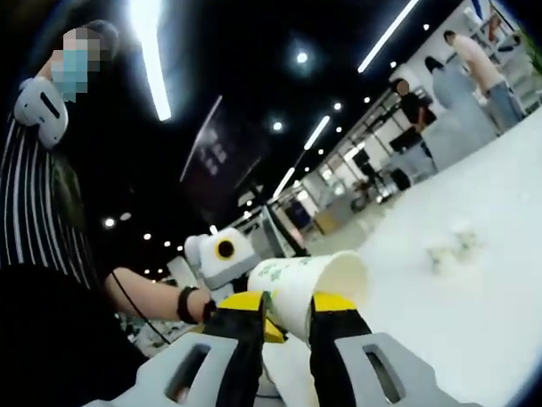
### What distance separates the surface at (382,73) from the camera? (Unit: m)
About 3.47 m.

### Compared to the surface at (293,48), how much farther from the lens is the surface at (251,207)? (Unit: m)
Close to 4.73 m.

### How far is the surface at (382,73) from the surface at (251,207)? (Unit: m)
That's roughly 6.14 m.

### How far from the surface at (339,105) is the surface at (293,48)? (Unit: m)
It comes to 2.13 m.

### For my depth test, please say which of the surface at (339,105) and the surface at (164,124) is the farther object.
The surface at (339,105), I'd say.

### how far is the surface at (283,51) from the surface at (300,61) in real life
(Unit: m)
Just about 0.48 m.

### Please tell me the depth of the surface at (300,61) as seen from the camera. (Unit: m)
1.96 m from the camera.

